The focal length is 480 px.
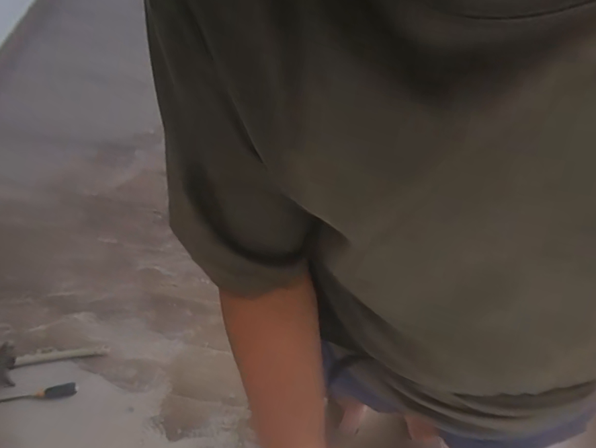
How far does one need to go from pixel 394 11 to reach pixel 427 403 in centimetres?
37.2

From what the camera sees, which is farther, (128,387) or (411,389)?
(128,387)

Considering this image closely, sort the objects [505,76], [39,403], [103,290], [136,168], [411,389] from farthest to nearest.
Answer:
[136,168] → [103,290] → [39,403] → [411,389] → [505,76]

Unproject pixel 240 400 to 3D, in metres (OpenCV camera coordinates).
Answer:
(-0.156, 0.475, 1.252)

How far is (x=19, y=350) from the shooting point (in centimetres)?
127.5

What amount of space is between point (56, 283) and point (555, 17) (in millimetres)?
1467

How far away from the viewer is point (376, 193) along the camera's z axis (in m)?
0.23

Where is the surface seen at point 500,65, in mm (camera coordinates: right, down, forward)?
(77, -60, 190)

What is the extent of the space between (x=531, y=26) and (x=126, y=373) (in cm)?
131.1

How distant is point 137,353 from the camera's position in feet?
4.28

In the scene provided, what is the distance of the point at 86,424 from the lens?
3.827 feet

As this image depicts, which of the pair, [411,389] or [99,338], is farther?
[99,338]

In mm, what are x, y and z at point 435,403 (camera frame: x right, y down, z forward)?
(129, 169, 448)

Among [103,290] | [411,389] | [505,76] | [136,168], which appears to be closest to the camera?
[505,76]

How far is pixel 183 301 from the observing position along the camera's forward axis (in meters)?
1.41

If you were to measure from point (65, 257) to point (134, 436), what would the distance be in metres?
0.58

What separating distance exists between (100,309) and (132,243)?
323 mm

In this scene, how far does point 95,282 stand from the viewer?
1.44 metres

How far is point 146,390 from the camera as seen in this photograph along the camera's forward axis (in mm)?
1252

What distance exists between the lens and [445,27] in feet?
0.64

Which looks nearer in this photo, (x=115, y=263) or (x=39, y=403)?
(x=39, y=403)

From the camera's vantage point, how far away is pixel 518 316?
300 mm

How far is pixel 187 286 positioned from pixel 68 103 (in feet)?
2.40
